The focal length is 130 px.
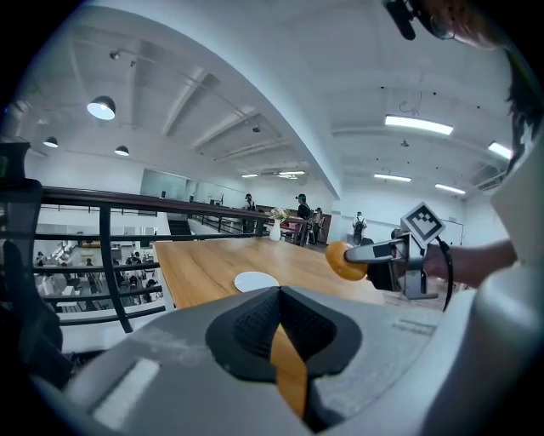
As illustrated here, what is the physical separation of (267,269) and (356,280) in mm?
409

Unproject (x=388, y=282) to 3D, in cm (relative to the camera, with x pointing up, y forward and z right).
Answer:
(-12.3, 19.1, 22.6)

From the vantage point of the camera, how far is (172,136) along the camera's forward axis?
3920 millimetres

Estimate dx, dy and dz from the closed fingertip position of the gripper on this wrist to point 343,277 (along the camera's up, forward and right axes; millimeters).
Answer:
(-56, 108, 124)

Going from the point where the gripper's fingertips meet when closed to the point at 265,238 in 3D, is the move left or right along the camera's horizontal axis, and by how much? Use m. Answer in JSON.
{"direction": "left", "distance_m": 0.097}

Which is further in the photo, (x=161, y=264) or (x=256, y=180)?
(x=256, y=180)

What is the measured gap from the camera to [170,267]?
373 millimetres

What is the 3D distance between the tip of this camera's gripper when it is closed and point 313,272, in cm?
55.9

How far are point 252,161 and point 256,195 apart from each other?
62.73 inches

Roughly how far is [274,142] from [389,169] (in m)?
4.25

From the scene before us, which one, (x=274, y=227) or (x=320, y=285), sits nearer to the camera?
(x=320, y=285)

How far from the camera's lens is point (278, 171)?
537.3 cm

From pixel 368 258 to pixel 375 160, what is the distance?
497.4cm

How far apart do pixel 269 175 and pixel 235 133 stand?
2545 mm

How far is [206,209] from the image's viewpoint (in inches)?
33.19

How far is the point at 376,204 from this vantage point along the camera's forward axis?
4.23m

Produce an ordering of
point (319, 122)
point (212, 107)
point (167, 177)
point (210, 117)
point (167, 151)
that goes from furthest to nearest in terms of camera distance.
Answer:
point (167, 177) → point (167, 151) → point (210, 117) → point (212, 107) → point (319, 122)

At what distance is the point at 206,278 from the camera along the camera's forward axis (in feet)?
1.25

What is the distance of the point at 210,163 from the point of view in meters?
5.56

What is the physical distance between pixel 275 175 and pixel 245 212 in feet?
16.61

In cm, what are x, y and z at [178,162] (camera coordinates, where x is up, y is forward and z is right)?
(247.9, 447.7, -409.1)

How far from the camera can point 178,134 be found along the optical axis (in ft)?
12.84

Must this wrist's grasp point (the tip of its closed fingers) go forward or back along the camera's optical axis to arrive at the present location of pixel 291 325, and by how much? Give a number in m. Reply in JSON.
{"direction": "back", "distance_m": 0.022}

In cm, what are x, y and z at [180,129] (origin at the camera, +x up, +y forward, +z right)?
(340.0, 360.3, -353.8)

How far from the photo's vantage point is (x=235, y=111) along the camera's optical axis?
278.1 cm

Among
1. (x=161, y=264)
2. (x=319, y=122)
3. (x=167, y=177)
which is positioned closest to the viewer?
(x=161, y=264)

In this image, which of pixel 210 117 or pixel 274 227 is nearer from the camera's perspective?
pixel 274 227
